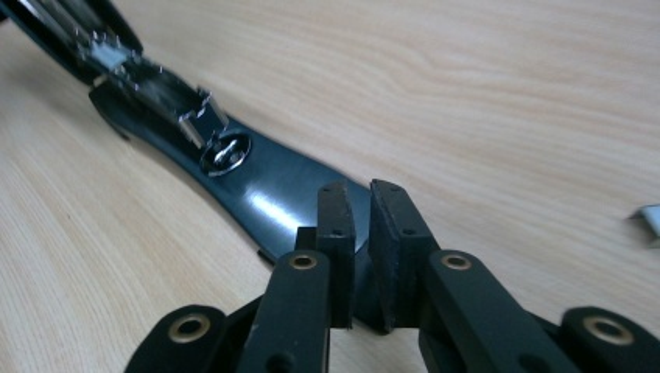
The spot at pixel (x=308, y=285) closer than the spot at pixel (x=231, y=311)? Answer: Yes.
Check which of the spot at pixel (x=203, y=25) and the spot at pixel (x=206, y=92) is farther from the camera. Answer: The spot at pixel (x=203, y=25).
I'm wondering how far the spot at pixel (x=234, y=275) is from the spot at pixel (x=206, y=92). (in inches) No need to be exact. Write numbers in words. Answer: Three inches.
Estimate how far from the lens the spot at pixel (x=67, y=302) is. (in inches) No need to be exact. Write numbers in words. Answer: Six inches.
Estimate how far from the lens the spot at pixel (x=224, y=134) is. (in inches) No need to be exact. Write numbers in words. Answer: Seven inches.
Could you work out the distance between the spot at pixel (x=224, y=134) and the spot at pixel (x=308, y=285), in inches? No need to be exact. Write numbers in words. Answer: Five inches.
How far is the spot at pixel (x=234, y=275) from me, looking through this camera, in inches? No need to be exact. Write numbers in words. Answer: Six inches.
